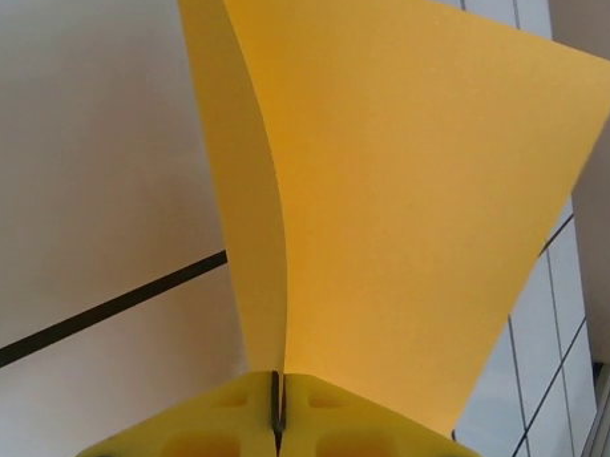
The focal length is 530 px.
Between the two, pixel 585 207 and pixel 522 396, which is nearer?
pixel 522 396

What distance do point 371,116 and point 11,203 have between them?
0.260 feet

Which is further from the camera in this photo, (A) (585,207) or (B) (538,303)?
(A) (585,207)

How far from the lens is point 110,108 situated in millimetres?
130

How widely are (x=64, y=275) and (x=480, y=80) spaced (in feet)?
0.322

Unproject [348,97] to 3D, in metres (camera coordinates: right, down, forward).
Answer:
(0.007, -0.023, 0.090)

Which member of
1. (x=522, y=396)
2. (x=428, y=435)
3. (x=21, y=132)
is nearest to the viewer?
(x=428, y=435)

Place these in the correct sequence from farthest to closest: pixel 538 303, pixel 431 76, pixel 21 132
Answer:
pixel 538 303 > pixel 21 132 > pixel 431 76

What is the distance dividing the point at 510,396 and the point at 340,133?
310 mm

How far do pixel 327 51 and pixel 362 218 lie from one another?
0.032m

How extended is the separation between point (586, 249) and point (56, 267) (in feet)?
1.868

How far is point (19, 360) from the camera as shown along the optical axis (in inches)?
4.39

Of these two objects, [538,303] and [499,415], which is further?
[538,303]

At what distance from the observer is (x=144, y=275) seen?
0.448 ft

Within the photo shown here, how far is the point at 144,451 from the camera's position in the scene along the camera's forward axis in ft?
0.215

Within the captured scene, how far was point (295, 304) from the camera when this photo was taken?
0.344 feet

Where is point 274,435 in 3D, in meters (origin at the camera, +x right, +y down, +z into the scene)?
(-0.004, 0.027, 0.070)

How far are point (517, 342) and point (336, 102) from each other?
1.043ft

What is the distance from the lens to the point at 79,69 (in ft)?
0.403

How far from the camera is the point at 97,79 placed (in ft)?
0.416

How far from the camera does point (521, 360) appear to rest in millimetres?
366

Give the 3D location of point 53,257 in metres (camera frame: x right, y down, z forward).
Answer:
(-0.058, 0.007, 0.118)

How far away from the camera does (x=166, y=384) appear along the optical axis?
142 mm
